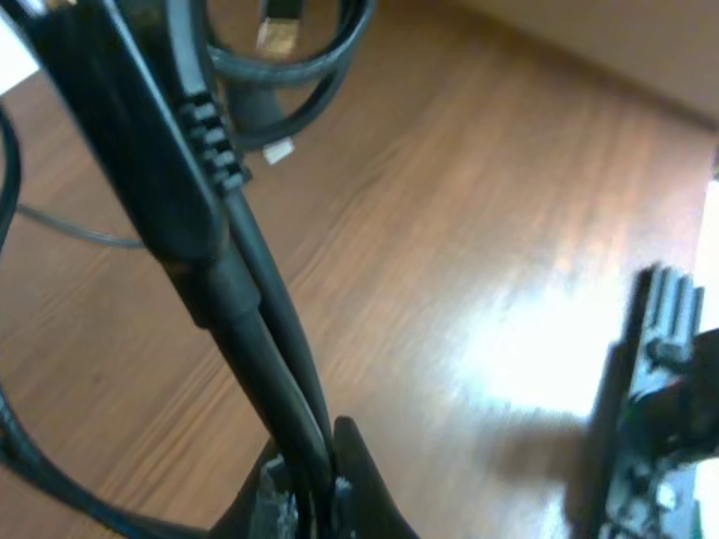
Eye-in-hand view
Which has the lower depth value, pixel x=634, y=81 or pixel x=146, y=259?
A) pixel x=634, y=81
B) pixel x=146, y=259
B
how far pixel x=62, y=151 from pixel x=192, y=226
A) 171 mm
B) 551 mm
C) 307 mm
B
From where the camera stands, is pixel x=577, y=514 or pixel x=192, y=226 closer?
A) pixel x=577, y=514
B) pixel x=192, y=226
B
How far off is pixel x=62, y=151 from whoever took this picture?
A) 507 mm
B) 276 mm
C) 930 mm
A
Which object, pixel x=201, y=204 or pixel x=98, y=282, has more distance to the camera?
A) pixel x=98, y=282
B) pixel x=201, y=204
A
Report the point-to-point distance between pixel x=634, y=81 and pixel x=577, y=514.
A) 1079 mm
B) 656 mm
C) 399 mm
B
